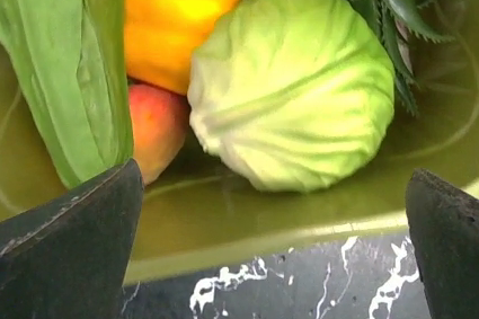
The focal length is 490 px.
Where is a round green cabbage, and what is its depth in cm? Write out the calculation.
Location: (291, 70)
Opposite edges: (230, 12), (351, 174)
Span in pixels = √((351 - 230)² + (174 - 12)²) = 202 px
True span ≈ 9.1 cm
Depth = focal length · true span / span in pixels = 490 · 9.1 / 202 = 22.1 cm
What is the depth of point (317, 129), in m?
0.205
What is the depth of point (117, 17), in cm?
23.9
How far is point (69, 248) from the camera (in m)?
0.100
